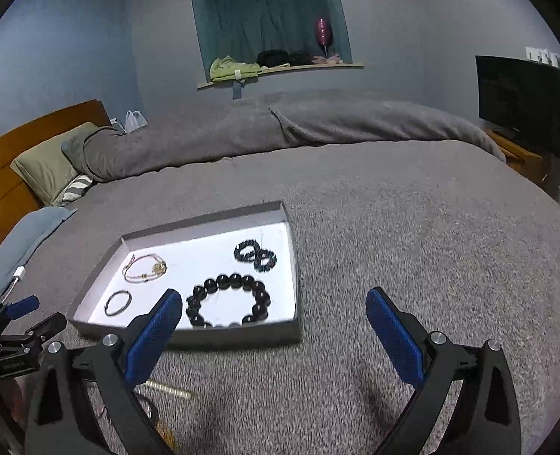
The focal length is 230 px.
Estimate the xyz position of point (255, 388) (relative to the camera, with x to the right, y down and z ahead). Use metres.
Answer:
(-0.017, 0.122, 0.143)

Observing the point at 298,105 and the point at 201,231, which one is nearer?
the point at 201,231

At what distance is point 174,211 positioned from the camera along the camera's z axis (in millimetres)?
441

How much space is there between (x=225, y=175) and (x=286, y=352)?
475 mm

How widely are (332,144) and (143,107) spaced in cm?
225.1

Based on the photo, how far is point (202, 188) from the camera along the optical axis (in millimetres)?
511

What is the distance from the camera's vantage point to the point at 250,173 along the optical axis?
0.53 metres

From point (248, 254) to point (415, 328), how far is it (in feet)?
0.72

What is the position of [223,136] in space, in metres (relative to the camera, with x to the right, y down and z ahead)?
(-0.178, -0.292, 0.682)

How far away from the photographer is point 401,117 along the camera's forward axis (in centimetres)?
57.8

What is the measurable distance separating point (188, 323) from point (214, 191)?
333 millimetres

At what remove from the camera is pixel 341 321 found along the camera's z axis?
0.18 metres

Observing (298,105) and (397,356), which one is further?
(298,105)

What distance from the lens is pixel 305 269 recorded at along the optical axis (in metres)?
0.25

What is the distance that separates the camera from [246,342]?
172 millimetres

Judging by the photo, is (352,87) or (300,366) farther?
(352,87)

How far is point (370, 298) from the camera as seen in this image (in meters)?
0.11

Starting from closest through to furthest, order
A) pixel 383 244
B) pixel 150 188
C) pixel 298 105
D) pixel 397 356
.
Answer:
pixel 397 356, pixel 383 244, pixel 150 188, pixel 298 105

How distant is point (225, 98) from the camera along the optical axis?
1.93m

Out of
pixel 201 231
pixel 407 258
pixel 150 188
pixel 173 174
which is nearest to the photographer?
pixel 407 258

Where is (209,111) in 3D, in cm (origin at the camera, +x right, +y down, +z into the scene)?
(-36.9, -61.8, 106.4)

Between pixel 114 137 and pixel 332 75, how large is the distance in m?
1.90

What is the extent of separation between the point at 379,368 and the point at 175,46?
2.64 metres
